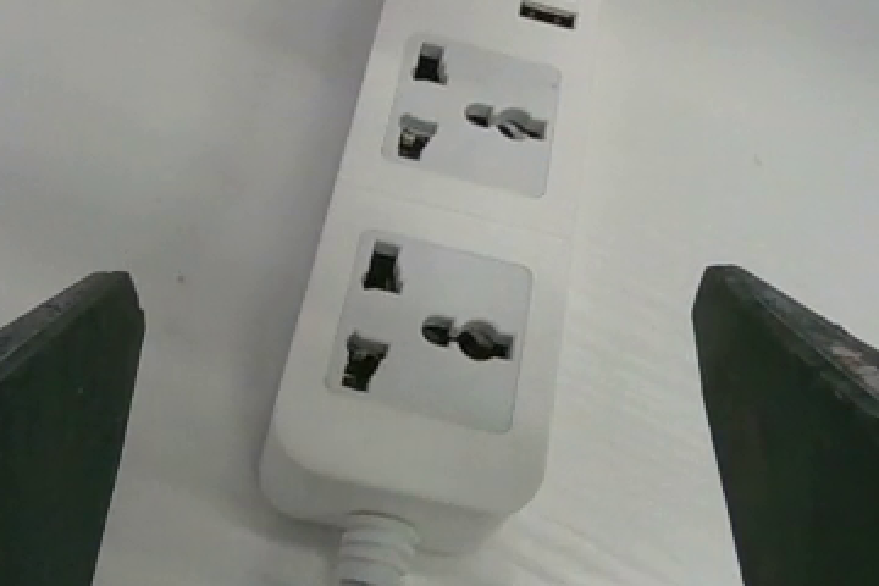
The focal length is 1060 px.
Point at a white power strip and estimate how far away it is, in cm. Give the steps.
Pixel: (457, 279)
Endpoints: (337, 174), (572, 232)
Apparent size = sqrt((572 - 337)**2 + (232 - 174)**2) = 242 px
Actual size ~ 4.7 cm
Distance = focal length * actual size / apparent size = 1060 * 4.7 / 242 = 20.6 cm
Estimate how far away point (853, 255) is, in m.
0.25
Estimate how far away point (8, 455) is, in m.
0.10
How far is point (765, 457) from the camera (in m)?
0.12
